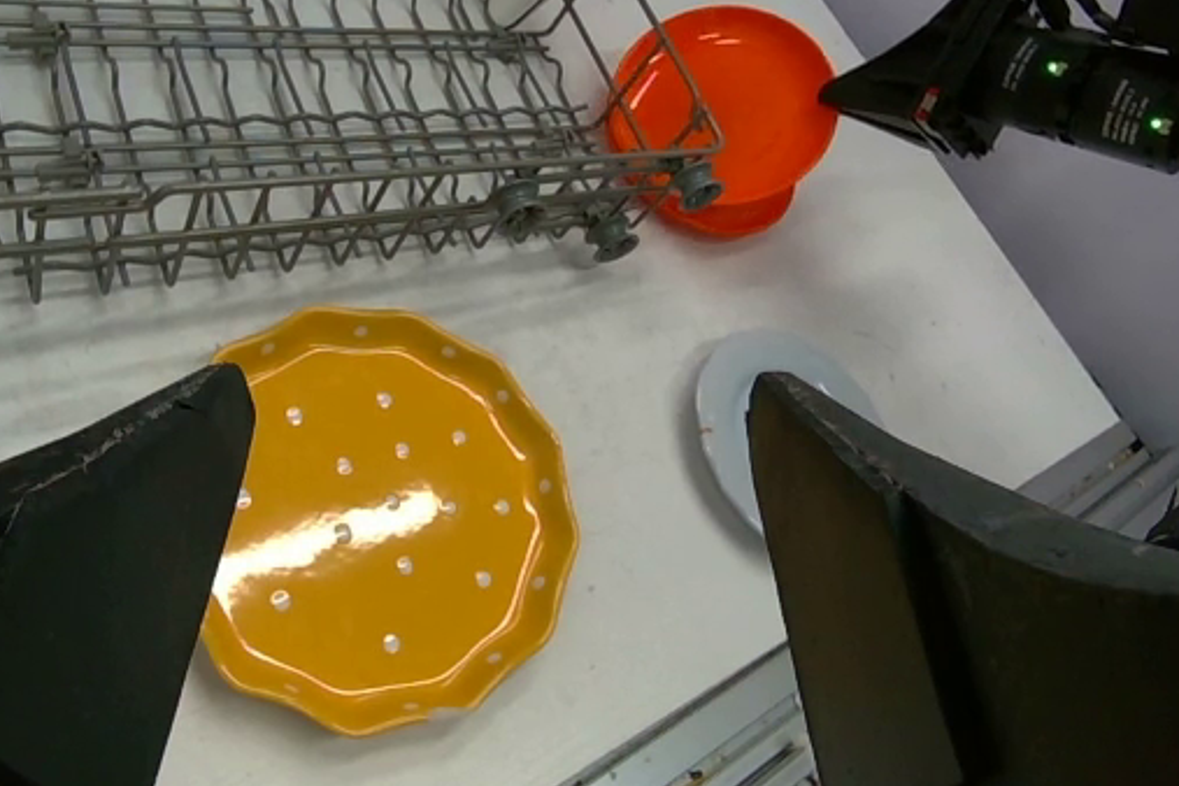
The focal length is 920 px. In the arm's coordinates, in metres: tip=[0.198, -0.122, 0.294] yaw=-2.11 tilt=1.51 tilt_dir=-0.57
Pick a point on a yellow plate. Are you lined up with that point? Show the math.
Yellow plate: pixel (401, 536)
Where the gripper would land if lowered vertically: (197, 703)
Error right in the picture ≈ 0.074 m
Error up in the picture ≈ 0.077 m
Picture right, in the arm's axes = (cos(yaw), sin(yaw)) = (cos(-2.11), sin(-2.11)) = (-0.513, -0.858)
Picture up, in the arm's axes = (-sin(yaw), cos(yaw)) = (0.858, -0.513)
Move = error right · picture right + error up · picture up = 0.074 · (-0.513, -0.858) + 0.077 · (0.858, -0.513) = (0.028, -0.103) m
New position = tip + move = (0.198, -0.122) + (0.028, -0.103) = (0.226, -0.225) m
Length of the move = √(0.028² + (-0.103)²) = 0.107 m
Lined up (within 0.02 m)? 0.107 ≥ 0.02, so no
